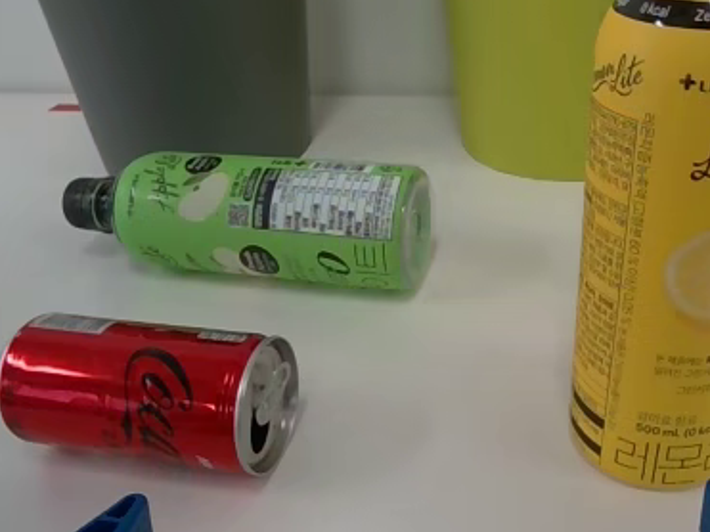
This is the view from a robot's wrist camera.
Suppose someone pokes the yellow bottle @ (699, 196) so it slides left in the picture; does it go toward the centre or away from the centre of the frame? Toward the centre
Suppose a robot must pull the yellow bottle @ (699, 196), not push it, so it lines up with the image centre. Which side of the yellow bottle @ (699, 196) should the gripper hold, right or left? Left
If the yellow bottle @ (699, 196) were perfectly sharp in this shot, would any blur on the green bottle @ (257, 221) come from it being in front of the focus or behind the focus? Behind the focus
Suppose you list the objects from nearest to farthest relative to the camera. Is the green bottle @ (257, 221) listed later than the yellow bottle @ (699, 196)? Yes
